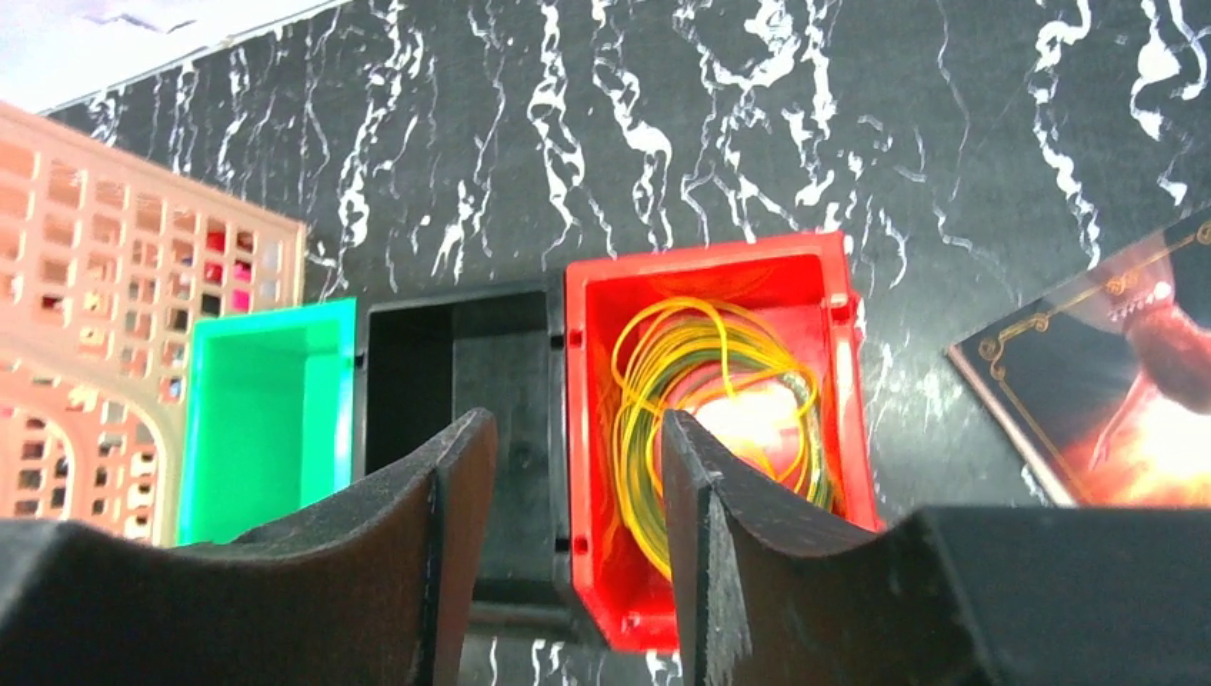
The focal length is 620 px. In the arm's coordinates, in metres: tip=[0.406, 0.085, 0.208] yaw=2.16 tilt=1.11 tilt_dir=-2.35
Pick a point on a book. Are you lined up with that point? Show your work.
Book: pixel (1087, 370)
Where the gripper would land if lowered straight down: (725, 448)
Error right in the image ≈ 0.159 m
Error up in the image ≈ 0.029 m
Image right, in the arm's axes = (cos(yaw), sin(yaw)) = (cos(2.16), sin(2.16)) = (-0.556, 0.831)
Image up, in the arm's axes = (-sin(yaw), cos(yaw)) = (-0.831, -0.556)
Move = error right × image right + error up × image up = 0.159 × (-0.556, 0.831) + 0.029 × (-0.831, -0.556) = (-0.113, 0.116) m
Goal = tip + move = (0.406, 0.085) + (-0.113, 0.116) = (0.293, 0.201) m
Distance to move = √((-0.113)² + 0.116²) = 0.162 m
Lined up (within 0.02 m)? 0.162 ≥ 0.02, so no
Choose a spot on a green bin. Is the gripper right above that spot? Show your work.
Green bin: pixel (270, 365)
Where the gripper would land if lowered straight down: (725, 448)
Error right in the image ≈ -0.286 m
Error up in the image ≈ 0.058 m
Image right, in the arm's axes = (cos(yaw), sin(yaw)) = (cos(2.16), sin(2.16)) = (-0.556, 0.831)
Image up, in the arm's axes = (-sin(yaw), cos(yaw)) = (-0.831, -0.556)
Move = error right × image right + error up × image up = -0.286 × (-0.556, 0.831) + 0.058 × (-0.831, -0.556) = (0.111, -0.270) m
Goal = tip + move = (0.406, 0.085) + (0.111, -0.270) = (0.517, -0.185) m
Distance to move = √(0.111² + (-0.270)²) = 0.292 m
Lined up (within 0.02 m)? 0.292 ≥ 0.02, so no
